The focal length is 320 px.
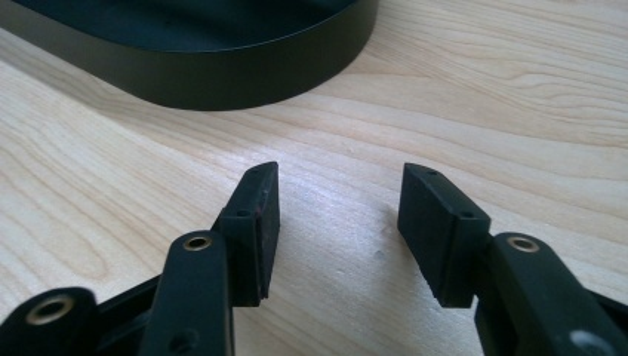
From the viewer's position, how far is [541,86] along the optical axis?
0.143 m

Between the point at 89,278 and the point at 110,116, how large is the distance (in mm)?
67

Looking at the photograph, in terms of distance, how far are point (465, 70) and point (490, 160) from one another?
0.050 m

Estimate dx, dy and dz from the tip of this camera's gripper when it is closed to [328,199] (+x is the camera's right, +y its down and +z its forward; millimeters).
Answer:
(-4, 1, 3)

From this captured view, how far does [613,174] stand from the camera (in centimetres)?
12.1

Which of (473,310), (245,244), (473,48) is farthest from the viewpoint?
(473,48)

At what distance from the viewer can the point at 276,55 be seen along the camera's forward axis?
4.55 inches

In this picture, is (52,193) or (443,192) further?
(52,193)

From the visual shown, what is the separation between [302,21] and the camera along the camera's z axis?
16.2 cm

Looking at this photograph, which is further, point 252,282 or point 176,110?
point 176,110

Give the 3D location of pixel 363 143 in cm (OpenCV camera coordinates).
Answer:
(2.0, -1.4, 12.7)

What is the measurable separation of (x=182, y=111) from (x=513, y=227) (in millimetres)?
134

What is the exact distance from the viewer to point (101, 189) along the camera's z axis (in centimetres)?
11.7

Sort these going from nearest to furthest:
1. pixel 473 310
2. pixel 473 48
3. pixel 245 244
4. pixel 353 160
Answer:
1. pixel 245 244
2. pixel 473 310
3. pixel 353 160
4. pixel 473 48

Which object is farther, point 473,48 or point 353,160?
point 473,48

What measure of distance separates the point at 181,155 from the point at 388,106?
8.7cm

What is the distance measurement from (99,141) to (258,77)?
68 millimetres

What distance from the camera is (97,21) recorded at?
163 millimetres

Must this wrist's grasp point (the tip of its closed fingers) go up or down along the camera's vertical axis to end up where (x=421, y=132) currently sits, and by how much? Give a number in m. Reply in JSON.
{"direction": "up", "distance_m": 0.025}

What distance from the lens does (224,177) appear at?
0.392ft

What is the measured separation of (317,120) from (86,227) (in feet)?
0.302

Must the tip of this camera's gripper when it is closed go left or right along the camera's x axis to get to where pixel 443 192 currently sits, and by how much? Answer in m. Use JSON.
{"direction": "right", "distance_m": 0.023}

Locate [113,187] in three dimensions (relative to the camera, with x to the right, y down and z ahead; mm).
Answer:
(-73, 4, 117)

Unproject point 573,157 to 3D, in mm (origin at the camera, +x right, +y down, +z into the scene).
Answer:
(101, -8, 124)

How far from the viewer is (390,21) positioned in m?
0.166

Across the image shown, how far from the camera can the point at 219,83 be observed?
121mm

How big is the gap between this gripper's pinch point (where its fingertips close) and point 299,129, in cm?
3.5
